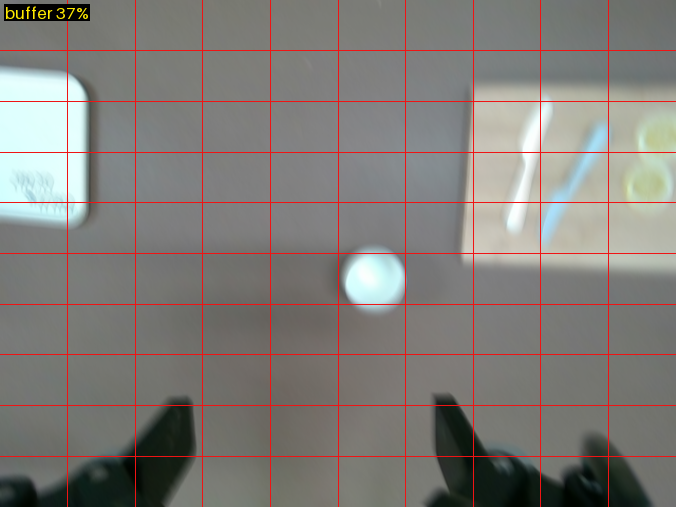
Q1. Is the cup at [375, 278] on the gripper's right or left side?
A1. right

